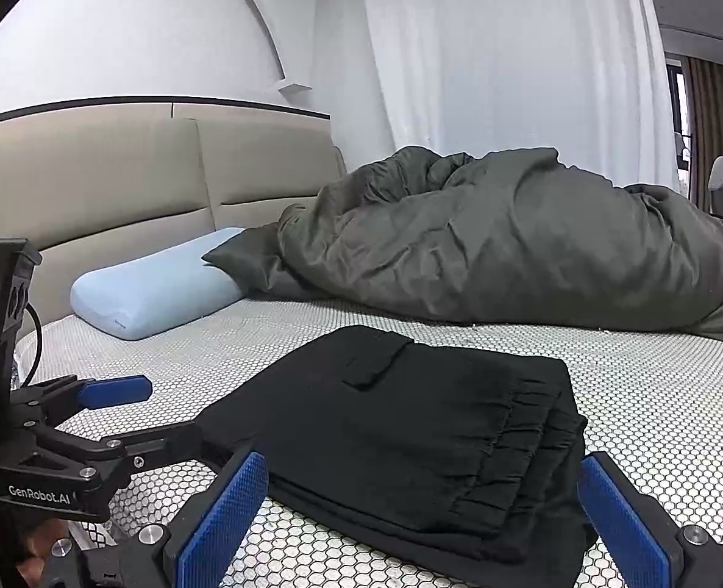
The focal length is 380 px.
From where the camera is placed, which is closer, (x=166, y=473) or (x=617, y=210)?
(x=166, y=473)

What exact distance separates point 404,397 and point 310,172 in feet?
6.00

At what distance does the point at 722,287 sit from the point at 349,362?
66.2 centimetres

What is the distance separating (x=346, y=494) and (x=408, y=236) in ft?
2.06

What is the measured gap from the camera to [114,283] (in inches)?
30.17

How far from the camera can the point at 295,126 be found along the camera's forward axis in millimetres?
1887

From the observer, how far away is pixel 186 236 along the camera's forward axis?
1330mm

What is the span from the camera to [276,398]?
0.33 metres

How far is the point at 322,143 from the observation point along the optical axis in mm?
2058

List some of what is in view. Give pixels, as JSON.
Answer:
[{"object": "beige headboard", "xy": [100, 199]}]

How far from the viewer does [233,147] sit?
1539 mm

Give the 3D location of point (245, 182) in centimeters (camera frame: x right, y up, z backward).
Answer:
(-53.3, 50.7, -159.1)

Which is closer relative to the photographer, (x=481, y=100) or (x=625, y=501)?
(x=625, y=501)

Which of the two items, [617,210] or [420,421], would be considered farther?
[617,210]

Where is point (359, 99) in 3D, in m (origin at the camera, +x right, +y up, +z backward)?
(-0.051, 1.130, -1.966)

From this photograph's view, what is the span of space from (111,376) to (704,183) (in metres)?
3.94

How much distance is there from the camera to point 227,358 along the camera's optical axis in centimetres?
60.0

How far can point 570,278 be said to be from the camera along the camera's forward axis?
0.55 metres
